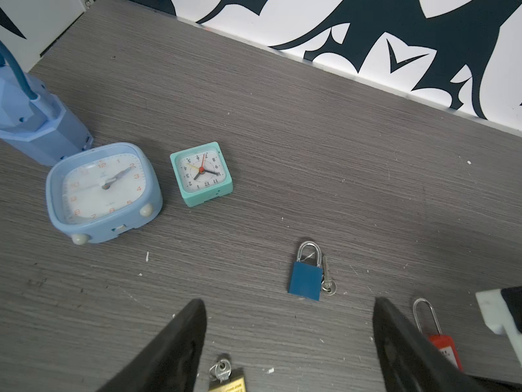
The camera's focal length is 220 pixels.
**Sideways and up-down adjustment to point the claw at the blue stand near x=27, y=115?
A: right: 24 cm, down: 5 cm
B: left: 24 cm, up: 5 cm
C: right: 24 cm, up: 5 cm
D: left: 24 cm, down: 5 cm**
B

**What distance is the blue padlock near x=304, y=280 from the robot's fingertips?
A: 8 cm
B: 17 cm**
B

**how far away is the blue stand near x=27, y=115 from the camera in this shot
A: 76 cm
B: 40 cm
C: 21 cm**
C

